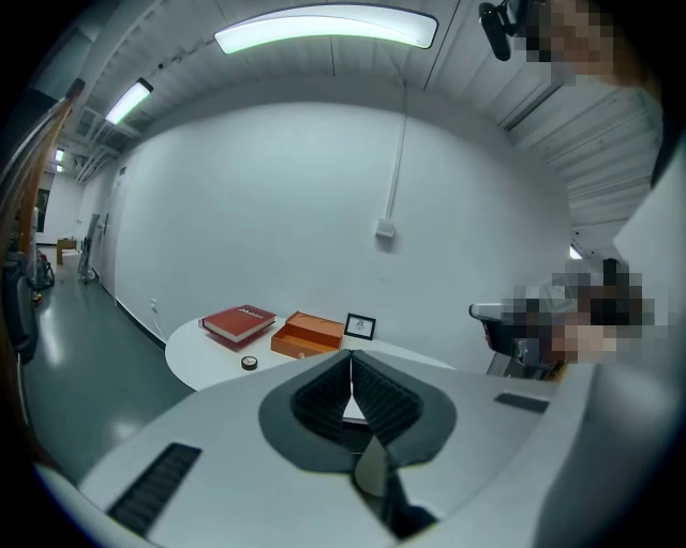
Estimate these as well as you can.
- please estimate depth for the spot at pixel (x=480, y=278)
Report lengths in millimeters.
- 820 mm, roughly.
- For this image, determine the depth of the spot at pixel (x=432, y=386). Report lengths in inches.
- About 2.2 in from the camera.
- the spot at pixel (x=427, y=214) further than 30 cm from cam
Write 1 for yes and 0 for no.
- 1
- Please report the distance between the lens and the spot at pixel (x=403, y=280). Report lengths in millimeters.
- Roughly 835 mm from the viewpoint.
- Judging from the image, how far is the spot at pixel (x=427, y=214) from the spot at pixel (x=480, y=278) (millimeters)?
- Straight line: 519 mm.
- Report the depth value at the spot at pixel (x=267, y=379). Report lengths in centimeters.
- Looks like 7.5 cm.
